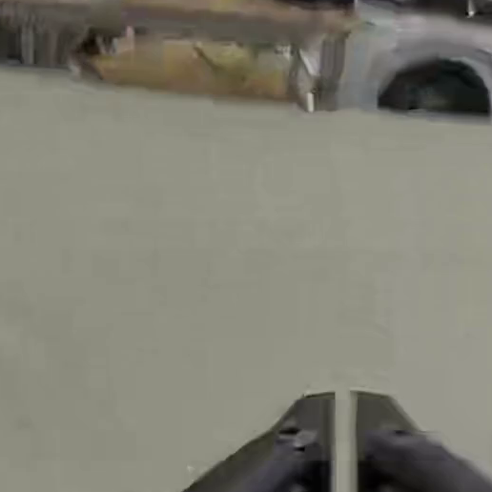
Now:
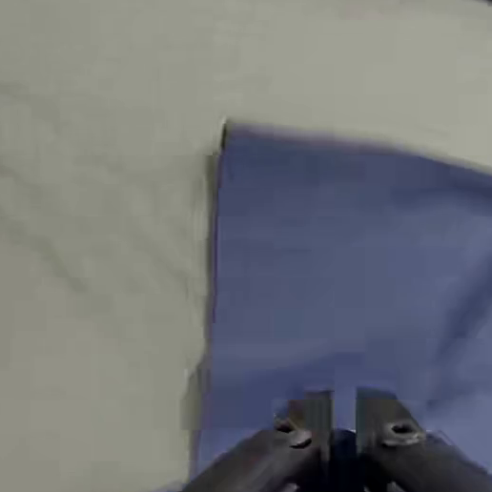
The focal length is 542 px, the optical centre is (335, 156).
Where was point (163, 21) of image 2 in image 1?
[115, 215]
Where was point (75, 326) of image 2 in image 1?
[60, 491]
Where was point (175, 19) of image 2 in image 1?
[126, 211]
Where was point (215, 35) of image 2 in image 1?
[161, 222]
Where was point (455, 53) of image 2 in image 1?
[387, 189]
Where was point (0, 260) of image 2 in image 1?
[2, 447]
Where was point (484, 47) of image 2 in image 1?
[419, 172]
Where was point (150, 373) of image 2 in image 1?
out of view
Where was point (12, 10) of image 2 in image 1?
out of view
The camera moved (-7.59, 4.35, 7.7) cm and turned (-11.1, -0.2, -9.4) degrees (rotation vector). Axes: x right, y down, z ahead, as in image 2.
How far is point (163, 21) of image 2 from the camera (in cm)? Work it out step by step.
Same point in image 1: (115, 215)
Lens distortion: too large to triangulate
Estimated depth ≈ 48.9 cm
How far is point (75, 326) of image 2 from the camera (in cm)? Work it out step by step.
Same point in image 1: (60, 491)
Lens distortion: too large to triangulate
Estimated depth ≈ 21.3 cm
